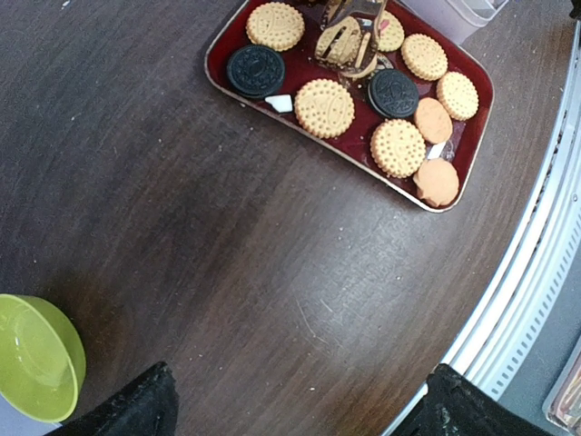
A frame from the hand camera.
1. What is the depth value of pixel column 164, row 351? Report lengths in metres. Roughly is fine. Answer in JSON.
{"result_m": 0.22}
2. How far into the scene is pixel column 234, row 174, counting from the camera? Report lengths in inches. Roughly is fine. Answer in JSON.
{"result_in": 9}
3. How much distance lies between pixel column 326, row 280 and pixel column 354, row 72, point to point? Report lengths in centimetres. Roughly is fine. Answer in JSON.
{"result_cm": 17}
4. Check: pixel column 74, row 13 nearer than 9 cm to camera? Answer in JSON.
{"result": false}
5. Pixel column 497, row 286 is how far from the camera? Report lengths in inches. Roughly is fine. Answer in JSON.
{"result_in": 11}
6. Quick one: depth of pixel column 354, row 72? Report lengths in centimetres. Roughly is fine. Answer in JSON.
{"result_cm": 22}
